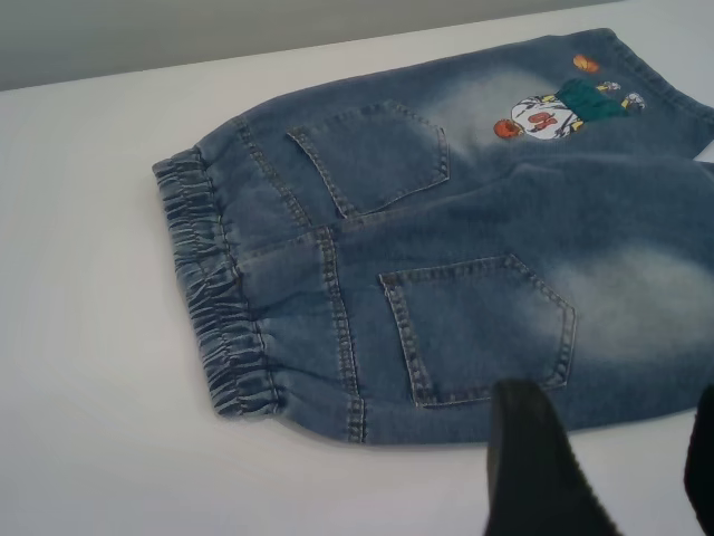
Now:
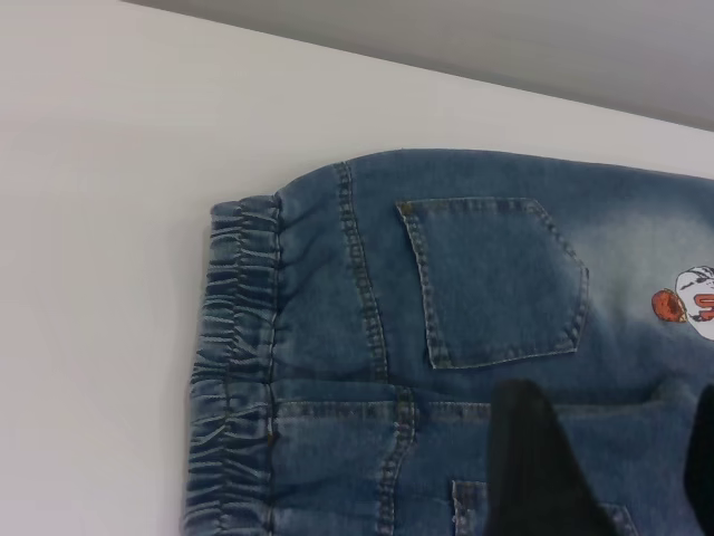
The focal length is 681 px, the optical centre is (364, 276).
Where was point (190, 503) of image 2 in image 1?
[198, 334]
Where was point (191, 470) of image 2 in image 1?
[193, 317]
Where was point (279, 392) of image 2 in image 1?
[235, 254]
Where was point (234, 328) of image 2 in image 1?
[194, 233]
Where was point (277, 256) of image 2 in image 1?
[209, 183]
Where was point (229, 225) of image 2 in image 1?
[167, 172]
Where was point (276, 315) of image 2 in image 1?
[220, 217]
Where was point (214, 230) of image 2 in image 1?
[159, 178]
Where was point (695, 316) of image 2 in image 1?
[532, 129]
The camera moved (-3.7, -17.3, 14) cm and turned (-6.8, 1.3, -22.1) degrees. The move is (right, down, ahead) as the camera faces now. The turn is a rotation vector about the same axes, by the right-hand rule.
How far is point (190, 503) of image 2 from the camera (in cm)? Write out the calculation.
Match in image 1: (198, 334)
Lens distortion: small
With the camera's turn undone = (198, 334) rotated by (6.8, -1.3, 22.1) degrees = (187, 185)
Disparity in y = 185 - 503 = -318 px
Pixels from centre = 185 - 276 = -91 px
Depth = (focal length * move down - pixels from centre * move ahead) / disparity = (681 * (-17.3) - (-91) * 14) / (-318) = (-11781.3 - (-1274)) / (-318) = -10507.3 / (-318) = 33.0 cm
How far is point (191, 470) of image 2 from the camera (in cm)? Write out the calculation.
Match in image 1: (193, 317)
Lens distortion: small
With the camera's turn undone = (193, 317) rotated by (6.8, -1.3, 22.1) degrees = (188, 167)
Disparity in y = 167 - 470 = -303 px
Pixels from centre = 167 - 276 = -109 px
Depth = (focal length * move down - pixels from centre * move ahead) / disparity = (681 * (-17.3) - (-109) * 14) / (-303) = (-11781.3 - (-1526)) / (-303) = -10255.3 / (-303) = 33.8 cm
